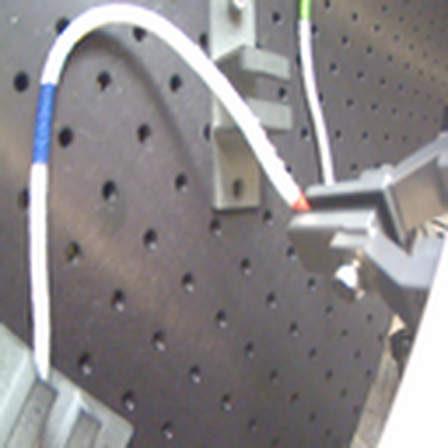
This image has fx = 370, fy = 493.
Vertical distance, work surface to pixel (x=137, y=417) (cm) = 0.0
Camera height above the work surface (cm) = 14.3
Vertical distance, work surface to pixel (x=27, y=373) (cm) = 1.7
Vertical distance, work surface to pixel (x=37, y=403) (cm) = 2.7
